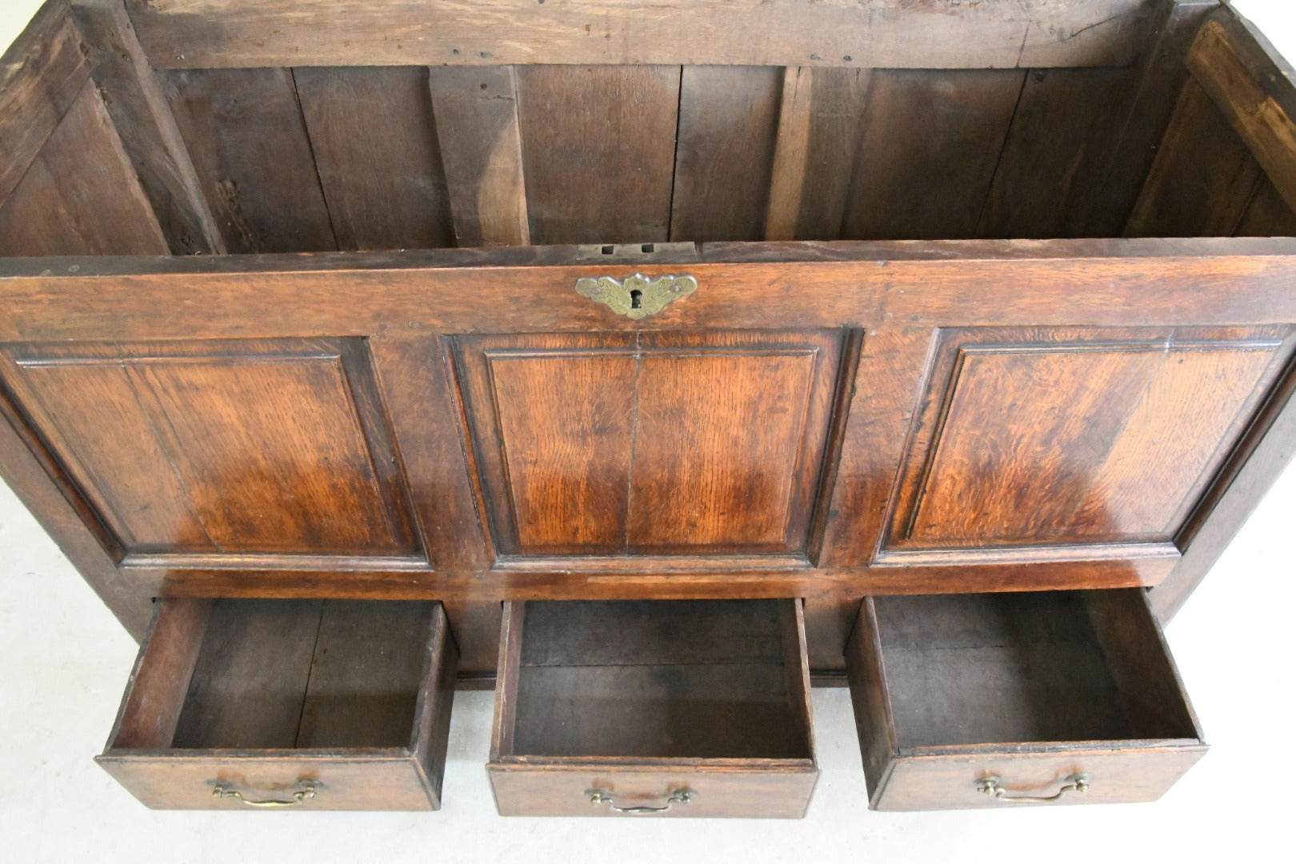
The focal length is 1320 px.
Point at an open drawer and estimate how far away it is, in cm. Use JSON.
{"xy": [1018, 700], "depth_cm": 145.6}
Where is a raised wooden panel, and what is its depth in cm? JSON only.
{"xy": [650, 441], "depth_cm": 124.3}
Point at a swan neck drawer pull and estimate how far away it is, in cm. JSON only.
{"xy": [1032, 799], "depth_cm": 134.8}
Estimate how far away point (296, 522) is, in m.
1.33
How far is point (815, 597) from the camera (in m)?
1.43
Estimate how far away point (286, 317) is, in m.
1.12
